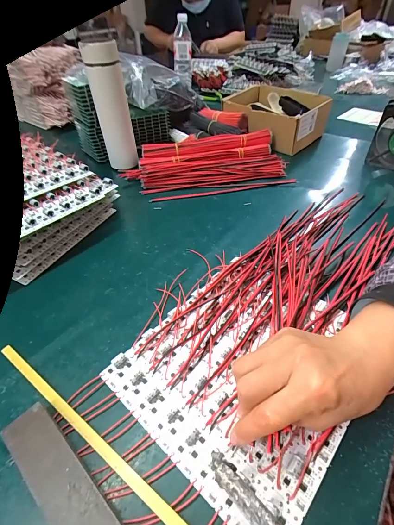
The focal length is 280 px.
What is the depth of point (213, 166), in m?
0.562
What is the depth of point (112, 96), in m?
0.536
